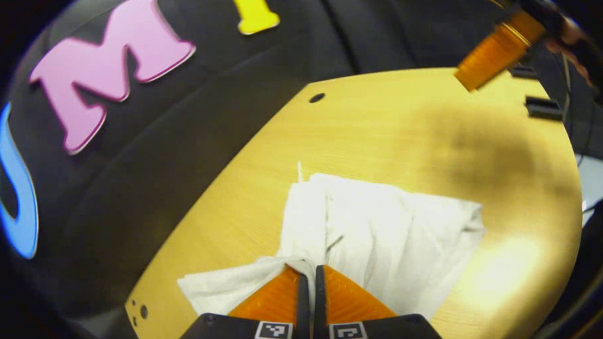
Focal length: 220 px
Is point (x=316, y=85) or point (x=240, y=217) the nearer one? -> point (x=240, y=217)
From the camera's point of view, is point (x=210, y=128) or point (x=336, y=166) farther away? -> point (x=210, y=128)
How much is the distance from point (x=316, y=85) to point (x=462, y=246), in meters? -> 0.741 m
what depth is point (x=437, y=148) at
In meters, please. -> 0.274 m
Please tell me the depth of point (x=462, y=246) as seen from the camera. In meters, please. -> 0.143 m
